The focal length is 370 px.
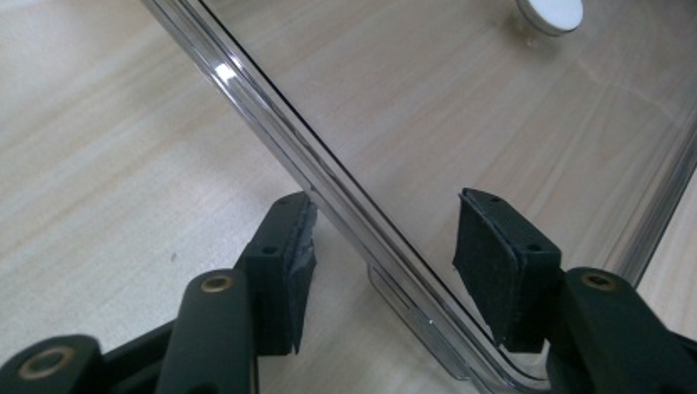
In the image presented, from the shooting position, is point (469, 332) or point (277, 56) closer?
point (469, 332)

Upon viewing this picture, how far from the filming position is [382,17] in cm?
16.5

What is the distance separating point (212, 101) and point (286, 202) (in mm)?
60

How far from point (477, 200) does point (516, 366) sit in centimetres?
5.1

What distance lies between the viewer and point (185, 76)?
0.131 meters

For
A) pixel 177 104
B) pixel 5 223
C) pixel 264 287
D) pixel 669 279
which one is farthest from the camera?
pixel 669 279

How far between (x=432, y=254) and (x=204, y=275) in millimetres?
81

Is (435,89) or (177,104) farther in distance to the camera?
(435,89)

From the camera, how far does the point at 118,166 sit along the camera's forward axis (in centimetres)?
11.5

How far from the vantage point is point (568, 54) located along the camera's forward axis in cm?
18.7

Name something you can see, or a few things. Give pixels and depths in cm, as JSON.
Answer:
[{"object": "knob", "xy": [550, 10], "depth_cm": 17.5}, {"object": "lid", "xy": [331, 178], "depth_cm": 13.0}]

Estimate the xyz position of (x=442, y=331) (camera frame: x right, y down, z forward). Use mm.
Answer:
(29, 41, 110)

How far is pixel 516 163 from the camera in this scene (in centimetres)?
15.2

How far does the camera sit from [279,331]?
71 millimetres

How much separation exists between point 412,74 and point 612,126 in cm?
10.4

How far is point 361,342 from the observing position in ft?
0.368

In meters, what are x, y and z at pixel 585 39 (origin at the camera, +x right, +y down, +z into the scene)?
(0.128, -0.085, 0.195)

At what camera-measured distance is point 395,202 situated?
0.132 meters
